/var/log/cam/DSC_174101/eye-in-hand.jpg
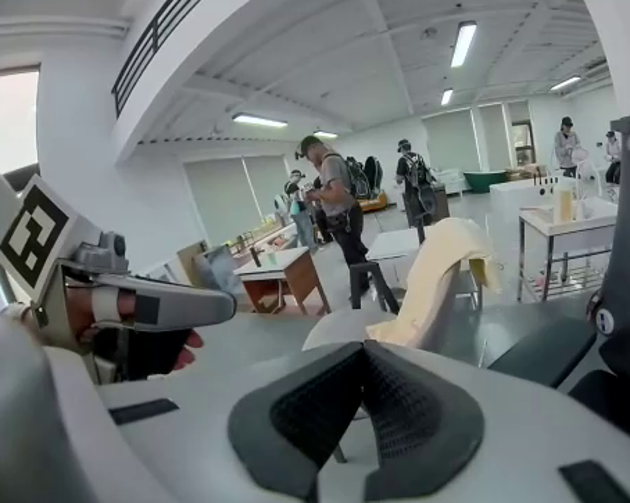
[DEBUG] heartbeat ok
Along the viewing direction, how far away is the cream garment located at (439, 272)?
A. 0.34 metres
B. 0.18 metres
A.
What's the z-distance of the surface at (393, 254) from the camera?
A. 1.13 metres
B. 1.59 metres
A.
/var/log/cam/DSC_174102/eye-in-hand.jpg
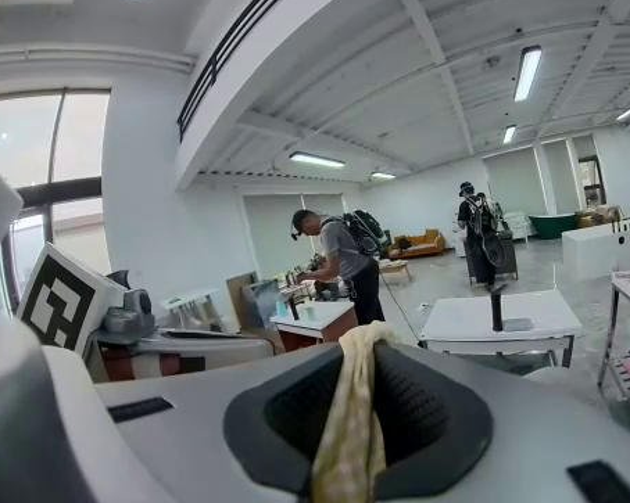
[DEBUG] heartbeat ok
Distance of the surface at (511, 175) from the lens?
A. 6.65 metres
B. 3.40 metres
B.
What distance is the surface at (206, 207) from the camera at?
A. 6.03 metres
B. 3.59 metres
B.
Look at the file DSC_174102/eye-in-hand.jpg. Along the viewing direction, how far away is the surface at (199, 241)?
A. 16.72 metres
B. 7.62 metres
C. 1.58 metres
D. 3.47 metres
D.
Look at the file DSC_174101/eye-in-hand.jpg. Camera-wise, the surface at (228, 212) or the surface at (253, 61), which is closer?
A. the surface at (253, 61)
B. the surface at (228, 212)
A.
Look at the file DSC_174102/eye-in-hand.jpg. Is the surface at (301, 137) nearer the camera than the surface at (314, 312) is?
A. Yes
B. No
B.
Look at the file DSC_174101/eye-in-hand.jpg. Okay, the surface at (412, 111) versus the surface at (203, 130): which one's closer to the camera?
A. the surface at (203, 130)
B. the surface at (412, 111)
A.
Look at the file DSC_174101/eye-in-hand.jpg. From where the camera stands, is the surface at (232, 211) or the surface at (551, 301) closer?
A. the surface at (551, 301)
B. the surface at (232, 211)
A.
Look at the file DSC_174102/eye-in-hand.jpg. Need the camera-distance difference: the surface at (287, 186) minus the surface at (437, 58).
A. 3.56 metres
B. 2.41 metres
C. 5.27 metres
A.
